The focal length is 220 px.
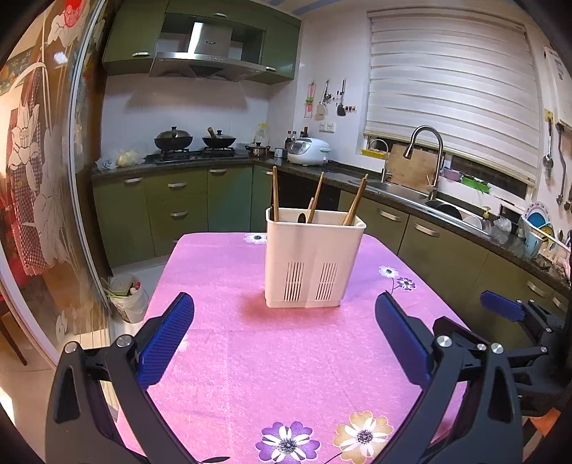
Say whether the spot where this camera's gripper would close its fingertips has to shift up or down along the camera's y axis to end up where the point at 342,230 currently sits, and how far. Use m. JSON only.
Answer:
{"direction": "up", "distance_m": 0.040}

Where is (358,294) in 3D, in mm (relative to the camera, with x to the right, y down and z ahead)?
(145, 119, 402)

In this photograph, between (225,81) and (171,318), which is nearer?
(171,318)

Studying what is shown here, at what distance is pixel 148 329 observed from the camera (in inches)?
2.63

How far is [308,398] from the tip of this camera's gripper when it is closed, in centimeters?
18.2

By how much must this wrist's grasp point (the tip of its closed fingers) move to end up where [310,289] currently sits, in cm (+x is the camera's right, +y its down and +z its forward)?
(4.3, 5.4, 21.1)

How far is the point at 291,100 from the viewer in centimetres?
188.1

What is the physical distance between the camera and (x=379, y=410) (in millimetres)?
184

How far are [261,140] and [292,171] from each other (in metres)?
1.069

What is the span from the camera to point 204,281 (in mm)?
395

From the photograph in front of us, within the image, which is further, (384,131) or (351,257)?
(384,131)

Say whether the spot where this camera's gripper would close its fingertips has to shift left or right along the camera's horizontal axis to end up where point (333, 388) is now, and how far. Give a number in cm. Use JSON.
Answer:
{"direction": "right", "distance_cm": 6.2}

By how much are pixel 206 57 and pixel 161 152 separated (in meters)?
0.858

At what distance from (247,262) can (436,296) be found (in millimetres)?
439

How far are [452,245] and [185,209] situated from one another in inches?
64.98

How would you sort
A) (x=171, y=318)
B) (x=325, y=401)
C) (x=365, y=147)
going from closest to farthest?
(x=171, y=318), (x=325, y=401), (x=365, y=147)

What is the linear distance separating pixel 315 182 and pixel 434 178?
0.734 m

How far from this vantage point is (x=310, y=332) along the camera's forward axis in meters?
0.310

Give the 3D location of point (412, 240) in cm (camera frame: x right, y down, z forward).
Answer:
(56.6, 2.9, 85.7)

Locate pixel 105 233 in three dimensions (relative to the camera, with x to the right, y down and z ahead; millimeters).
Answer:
(-1250, -4, 1169)

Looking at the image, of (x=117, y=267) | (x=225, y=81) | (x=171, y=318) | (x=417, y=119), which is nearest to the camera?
(x=171, y=318)

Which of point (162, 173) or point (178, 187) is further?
point (178, 187)

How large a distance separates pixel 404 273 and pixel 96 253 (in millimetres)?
1608

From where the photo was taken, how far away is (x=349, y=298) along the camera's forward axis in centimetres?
39.3

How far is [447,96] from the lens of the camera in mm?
943

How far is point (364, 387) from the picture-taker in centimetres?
22.1

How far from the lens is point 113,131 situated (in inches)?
51.12
